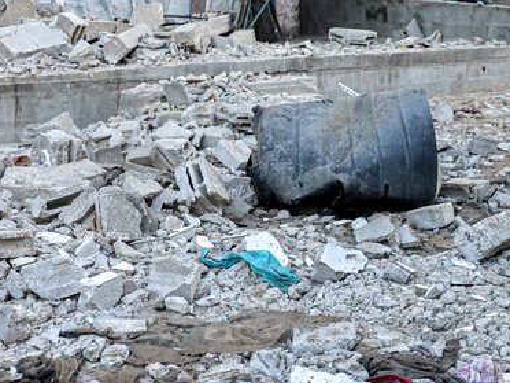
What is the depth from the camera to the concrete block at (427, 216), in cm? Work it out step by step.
Opposite edges: (405, 221), (454, 208)
True span parallel to the image plane ≈ 28.6 cm
Span in the image = sqrt((454 - 405)^2 + (221 - 208)^2) = 51 px
Focal length ≈ 1060 px
Distance = focal length * true span / span in the image = 1060 * 28.6 / 51 = 594.4 cm
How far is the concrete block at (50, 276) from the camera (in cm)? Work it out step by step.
Opposite edges: (22, 277), (87, 277)
True span parallel to the image plane ≈ 29.0 cm
Span in the image = 87 - 22 = 65 px
Distance = focal length * true span / span in the image = 1060 * 29.0 / 65 = 472.9 cm
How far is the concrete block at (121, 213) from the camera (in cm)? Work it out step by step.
Opposite edges: (117, 186), (118, 239)
True span parallel to the image plane ≈ 28.0 cm
Span in the image = sqrt((118 - 117)^2 + (239 - 186)^2) = 53 px
Distance = focal length * true span / span in the image = 1060 * 28.0 / 53 = 560.0 cm
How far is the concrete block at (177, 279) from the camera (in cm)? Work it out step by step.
Opposite edges: (146, 278), (200, 277)
True span parallel to the image plane ≈ 24.9 cm
Span in the image = sqrt((200 - 146)^2 + (278 - 277)^2) = 54 px
Distance = focal length * true span / span in the image = 1060 * 24.9 / 54 = 488.8 cm
